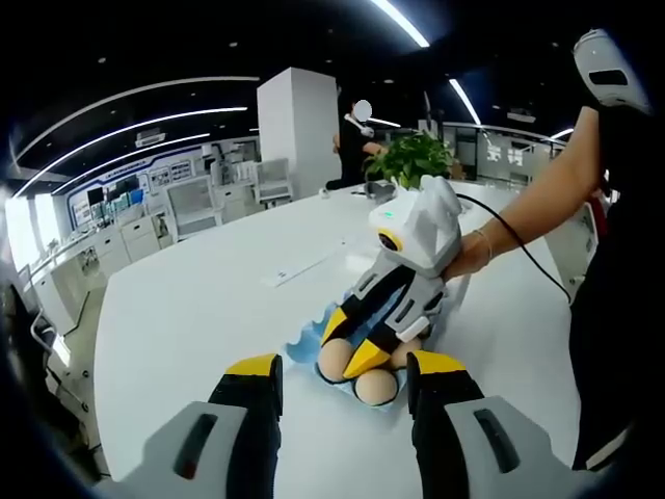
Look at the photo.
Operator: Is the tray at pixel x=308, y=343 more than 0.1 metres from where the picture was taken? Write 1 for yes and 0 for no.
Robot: 1
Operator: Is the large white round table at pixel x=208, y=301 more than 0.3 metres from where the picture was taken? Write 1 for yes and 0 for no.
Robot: 1
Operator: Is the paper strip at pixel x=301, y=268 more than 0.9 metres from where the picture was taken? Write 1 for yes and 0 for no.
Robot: 0
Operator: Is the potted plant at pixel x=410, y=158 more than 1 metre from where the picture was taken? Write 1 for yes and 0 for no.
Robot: 0
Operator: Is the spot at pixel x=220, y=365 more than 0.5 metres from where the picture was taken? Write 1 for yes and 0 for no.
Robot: 0
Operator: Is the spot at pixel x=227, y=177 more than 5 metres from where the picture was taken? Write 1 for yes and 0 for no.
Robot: 0
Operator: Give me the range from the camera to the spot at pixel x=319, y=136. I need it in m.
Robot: 3.281 metres
